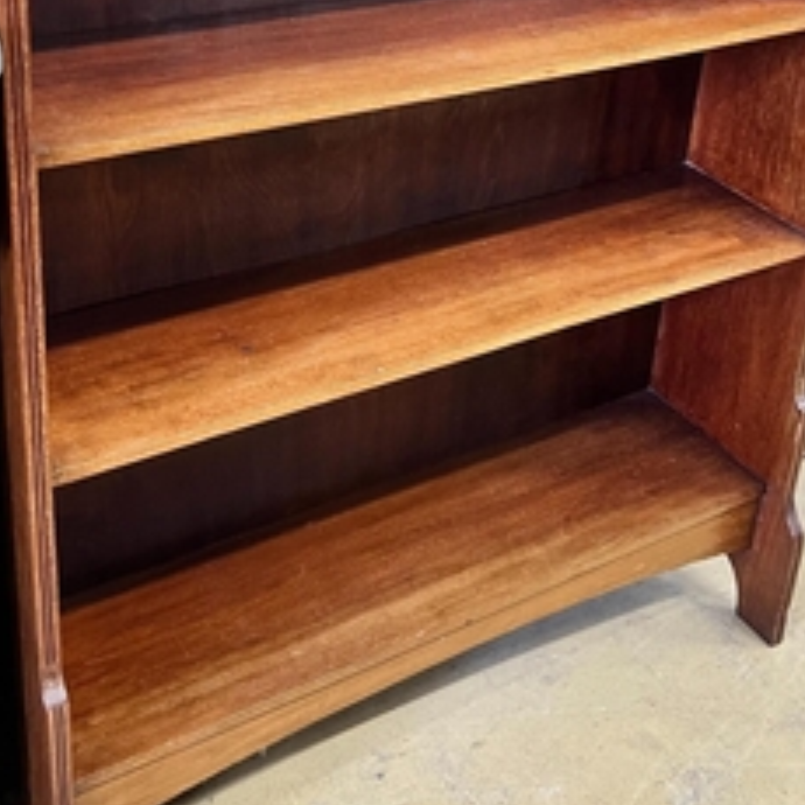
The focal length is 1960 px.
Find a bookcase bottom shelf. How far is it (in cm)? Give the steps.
Location: (379, 596)
Edges: (78, 729), (722, 456)
Apparent span = sqrt((722 - 78)^2 + (729 - 456)^2) = 699 px
Actual span: about 75.3 cm
Depth = focal length * actual span / apparent span = 1960 * 75.3 / 699 = 211.1 cm
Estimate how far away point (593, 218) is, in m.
2.154
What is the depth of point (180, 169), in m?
1.928
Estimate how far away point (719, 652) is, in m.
2.328
